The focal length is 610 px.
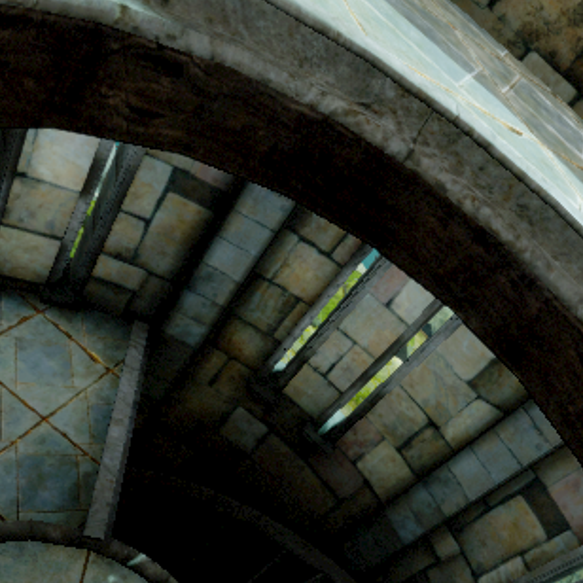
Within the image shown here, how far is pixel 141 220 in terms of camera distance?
621 cm

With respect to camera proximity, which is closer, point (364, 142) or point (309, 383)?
point (364, 142)

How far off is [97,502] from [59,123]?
405 centimetres

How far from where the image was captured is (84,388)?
20.2ft

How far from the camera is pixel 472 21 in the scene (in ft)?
15.8

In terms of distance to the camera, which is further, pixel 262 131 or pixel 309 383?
pixel 309 383

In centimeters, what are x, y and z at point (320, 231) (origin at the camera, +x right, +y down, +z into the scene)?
(31, -54, 612)

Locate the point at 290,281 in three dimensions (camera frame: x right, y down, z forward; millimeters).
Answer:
(10, -60, 6497)

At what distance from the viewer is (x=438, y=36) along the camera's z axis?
145 inches

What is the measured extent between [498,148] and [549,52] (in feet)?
9.15

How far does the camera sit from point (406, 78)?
2.47m

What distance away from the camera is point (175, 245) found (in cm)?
642

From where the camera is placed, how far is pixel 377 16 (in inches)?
124

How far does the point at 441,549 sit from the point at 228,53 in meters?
5.81

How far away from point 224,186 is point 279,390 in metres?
2.54

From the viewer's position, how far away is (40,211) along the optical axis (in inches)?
236

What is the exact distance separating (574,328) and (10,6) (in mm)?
2306

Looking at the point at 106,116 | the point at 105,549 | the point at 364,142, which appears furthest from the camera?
the point at 105,549

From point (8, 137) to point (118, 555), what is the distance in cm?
362

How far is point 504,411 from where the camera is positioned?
18.9 feet

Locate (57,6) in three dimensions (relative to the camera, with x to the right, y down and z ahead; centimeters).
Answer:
(-63, -75, 184)

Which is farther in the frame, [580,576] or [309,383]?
[580,576]

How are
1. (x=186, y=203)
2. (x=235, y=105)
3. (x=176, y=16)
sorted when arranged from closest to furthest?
(x=176, y=16) < (x=235, y=105) < (x=186, y=203)
